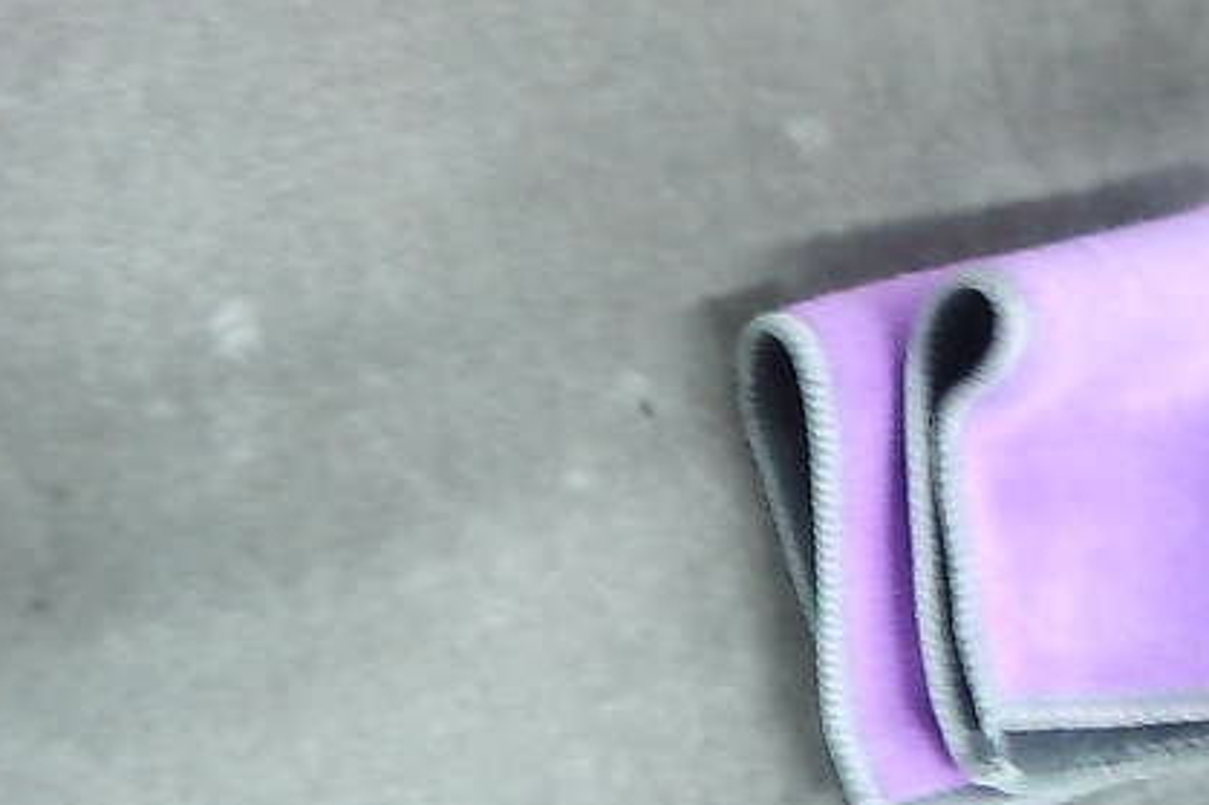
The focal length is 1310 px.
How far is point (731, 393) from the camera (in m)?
0.273
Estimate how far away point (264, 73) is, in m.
0.250
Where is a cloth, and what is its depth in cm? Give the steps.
Location: (1074, 471)
Edge pixels: (1025, 250), (1159, 773)
Apparent size = √((1159 - 1025)² + (773 - 250)²) = 540 px
Actual size ≈ 11.5 cm
Distance from the camera = focal length · actual size / apparent size = 1310 · 11.5 / 540 = 27.9 cm
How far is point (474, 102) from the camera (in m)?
0.261
